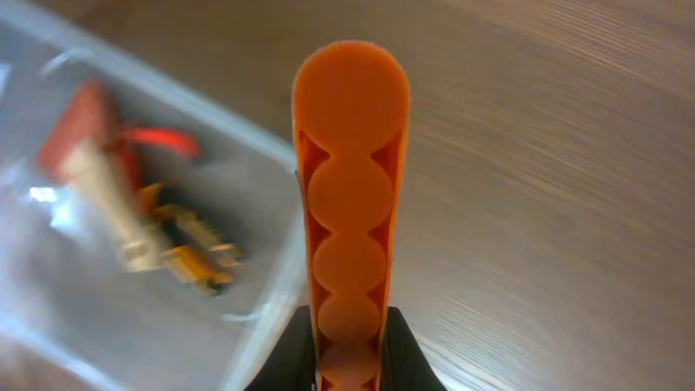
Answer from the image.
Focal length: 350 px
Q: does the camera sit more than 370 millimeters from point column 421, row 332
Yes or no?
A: no
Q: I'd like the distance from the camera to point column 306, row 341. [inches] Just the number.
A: 3.0
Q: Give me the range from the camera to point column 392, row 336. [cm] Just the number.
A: 7.6
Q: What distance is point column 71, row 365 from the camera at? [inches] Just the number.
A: 13.4
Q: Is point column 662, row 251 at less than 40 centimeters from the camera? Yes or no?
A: yes
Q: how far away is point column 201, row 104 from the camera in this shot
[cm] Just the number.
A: 30.1
